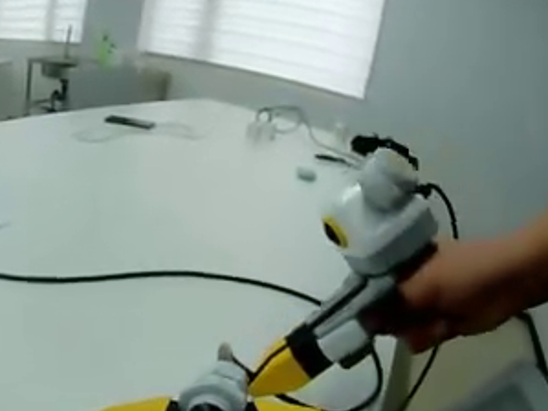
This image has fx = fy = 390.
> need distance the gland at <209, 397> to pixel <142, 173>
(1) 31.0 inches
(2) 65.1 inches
(1) 31.0 inches
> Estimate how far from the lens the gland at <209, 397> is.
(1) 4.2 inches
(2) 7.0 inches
(1) 4.2 inches
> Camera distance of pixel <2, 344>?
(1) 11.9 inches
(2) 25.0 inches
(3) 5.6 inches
(1) 11.9 inches
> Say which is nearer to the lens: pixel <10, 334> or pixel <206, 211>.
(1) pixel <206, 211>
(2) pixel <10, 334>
(2) pixel <10, 334>
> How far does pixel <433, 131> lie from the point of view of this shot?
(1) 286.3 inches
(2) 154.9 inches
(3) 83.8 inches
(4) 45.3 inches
(3) 83.8 inches
